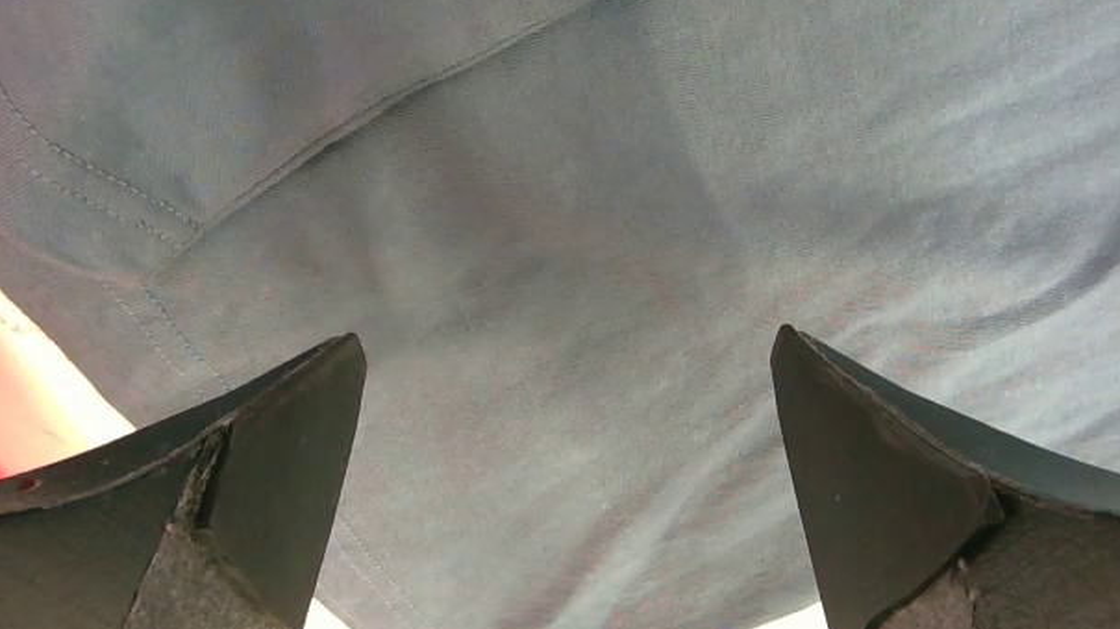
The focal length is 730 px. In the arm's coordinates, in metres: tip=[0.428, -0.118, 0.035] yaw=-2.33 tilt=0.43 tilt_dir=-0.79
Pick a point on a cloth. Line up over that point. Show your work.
Cloth: pixel (550, 104)
Where the gripper would land: (562, 290)
Offset right in the picture ≈ -0.002 m
Offset up in the picture ≈ 0.045 m
Picture right, in the arm's axes = (cos(yaw), sin(yaw)) = (cos(-2.33), sin(-2.33)) = (-0.688, -0.725)
Picture up, in the arm's axes = (-sin(yaw), cos(yaw)) = (0.725, -0.688)
Move = offset right × picture right + offset up × picture up = -0.002 × (-0.688, -0.725) + 0.045 × (0.725, -0.688) = (0.034, -0.030) m
New position = tip + move = (0.428, -0.118) + (0.034, -0.030) = (0.462, -0.148) m
Distance to move = √(0.034² + (-0.030)²) = 0.045 m
Already lined up (within 0.02 m)? 0.045 ≥ 0.02, so no
